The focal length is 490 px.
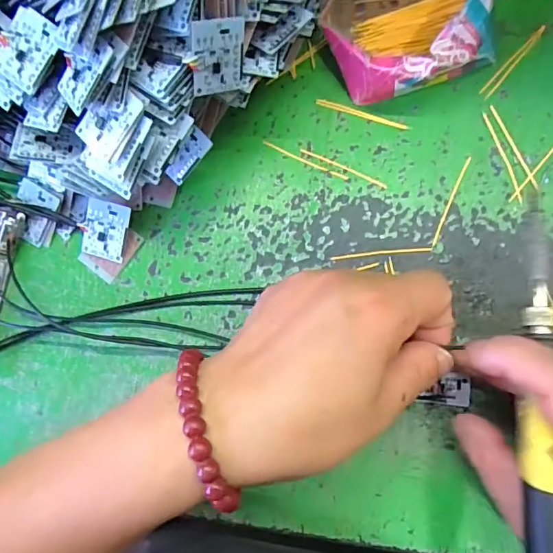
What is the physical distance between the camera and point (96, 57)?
208mm

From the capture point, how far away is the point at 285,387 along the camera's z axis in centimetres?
17.6

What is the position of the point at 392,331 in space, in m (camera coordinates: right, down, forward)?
(0.044, 0.021, 0.186)

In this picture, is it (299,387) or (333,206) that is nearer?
(299,387)

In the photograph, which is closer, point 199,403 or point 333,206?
point 199,403

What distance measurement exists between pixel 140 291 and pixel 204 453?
130mm

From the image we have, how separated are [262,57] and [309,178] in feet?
0.221

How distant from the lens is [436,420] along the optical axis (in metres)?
0.249

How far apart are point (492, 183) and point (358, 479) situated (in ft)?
0.560

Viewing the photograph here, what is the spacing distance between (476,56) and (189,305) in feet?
0.656

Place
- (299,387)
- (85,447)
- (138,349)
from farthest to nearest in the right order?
1. (138,349)
2. (85,447)
3. (299,387)

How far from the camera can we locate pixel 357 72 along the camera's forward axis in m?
0.258

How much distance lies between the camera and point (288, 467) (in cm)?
17.3

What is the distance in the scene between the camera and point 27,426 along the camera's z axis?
0.268 m

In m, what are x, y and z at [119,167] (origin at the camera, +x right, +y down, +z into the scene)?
(-0.073, -0.050, 0.227)

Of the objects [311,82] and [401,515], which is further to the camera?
[311,82]

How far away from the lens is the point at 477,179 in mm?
266

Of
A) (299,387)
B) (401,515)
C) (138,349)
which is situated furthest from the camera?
(138,349)

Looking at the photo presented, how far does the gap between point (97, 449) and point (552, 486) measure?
171mm

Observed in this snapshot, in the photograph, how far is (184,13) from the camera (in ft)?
0.682

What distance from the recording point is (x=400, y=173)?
27.1cm

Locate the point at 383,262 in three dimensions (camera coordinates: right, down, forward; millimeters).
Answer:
(57, -8, 264)

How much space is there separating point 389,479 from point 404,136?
0.599ft
